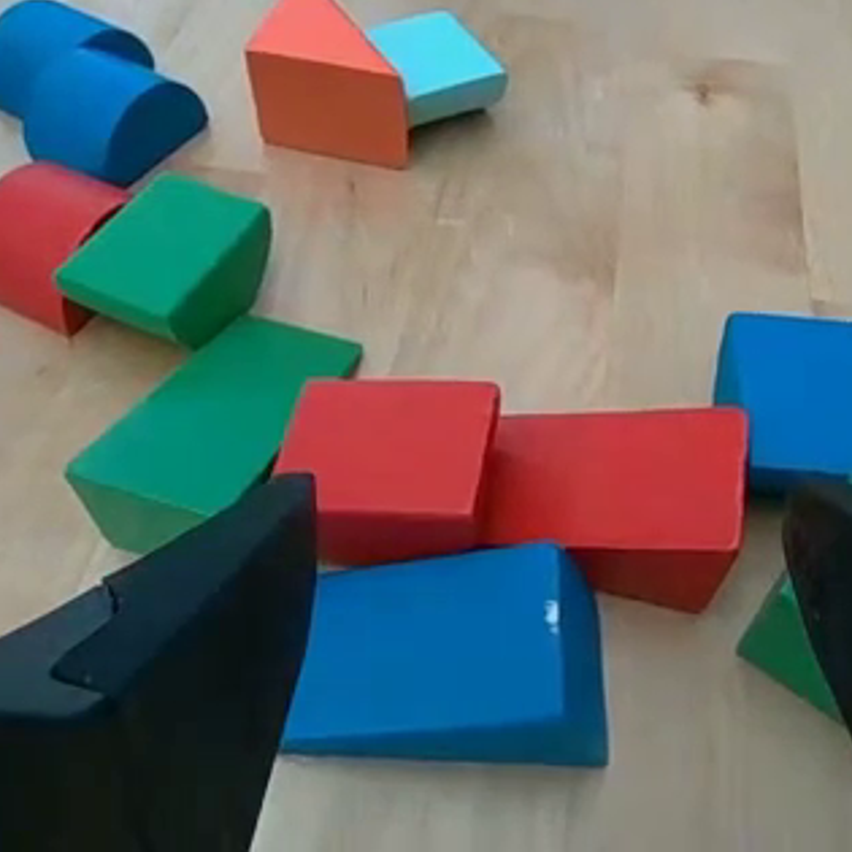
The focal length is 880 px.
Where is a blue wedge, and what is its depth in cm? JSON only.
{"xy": [444, 658], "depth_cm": 13.5}
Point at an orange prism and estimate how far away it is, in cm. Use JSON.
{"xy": [315, 77], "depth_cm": 21.8}
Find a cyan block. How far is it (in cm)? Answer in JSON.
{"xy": [436, 63], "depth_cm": 23.3}
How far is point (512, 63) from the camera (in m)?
0.266
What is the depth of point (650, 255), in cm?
21.7
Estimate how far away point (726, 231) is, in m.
0.223
